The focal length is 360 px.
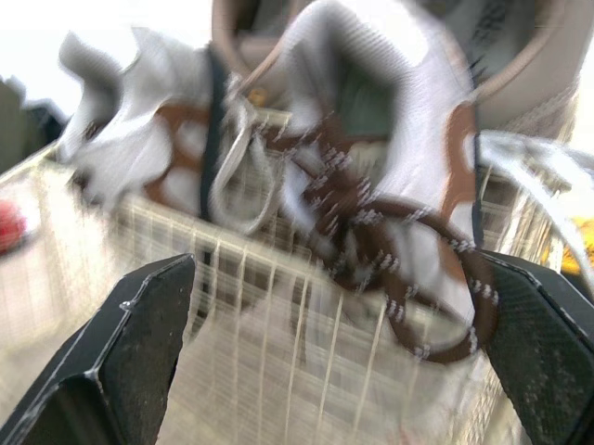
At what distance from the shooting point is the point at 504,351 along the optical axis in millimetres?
81

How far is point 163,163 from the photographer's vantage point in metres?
0.164

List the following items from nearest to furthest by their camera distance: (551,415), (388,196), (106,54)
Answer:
(551,415), (388,196), (106,54)

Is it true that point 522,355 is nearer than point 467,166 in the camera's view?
Yes

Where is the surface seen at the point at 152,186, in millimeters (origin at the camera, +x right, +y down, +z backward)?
(-63, -17, -164)

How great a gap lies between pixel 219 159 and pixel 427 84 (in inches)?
4.61

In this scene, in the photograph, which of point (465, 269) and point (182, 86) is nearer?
point (465, 269)

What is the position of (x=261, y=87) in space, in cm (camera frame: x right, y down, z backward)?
(-1.7, -7.1, -18.8)

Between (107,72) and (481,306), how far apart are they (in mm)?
164

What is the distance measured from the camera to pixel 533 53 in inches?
5.07

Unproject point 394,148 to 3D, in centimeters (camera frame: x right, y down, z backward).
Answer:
(2.8, -2.1, -9.9)

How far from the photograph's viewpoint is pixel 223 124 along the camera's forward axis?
0.187 metres

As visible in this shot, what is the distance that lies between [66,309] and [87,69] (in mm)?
206

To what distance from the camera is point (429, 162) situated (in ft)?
0.317

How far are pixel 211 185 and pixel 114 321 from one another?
0.419ft

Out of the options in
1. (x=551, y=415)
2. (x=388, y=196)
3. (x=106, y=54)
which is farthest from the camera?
(x=106, y=54)

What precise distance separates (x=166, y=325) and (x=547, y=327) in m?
0.078

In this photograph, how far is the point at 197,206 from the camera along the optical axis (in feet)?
0.609

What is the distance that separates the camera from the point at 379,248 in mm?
89

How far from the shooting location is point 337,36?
101 mm

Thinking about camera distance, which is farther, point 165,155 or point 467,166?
point 165,155

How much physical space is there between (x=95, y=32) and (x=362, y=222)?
136 mm

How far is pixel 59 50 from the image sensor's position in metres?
0.153
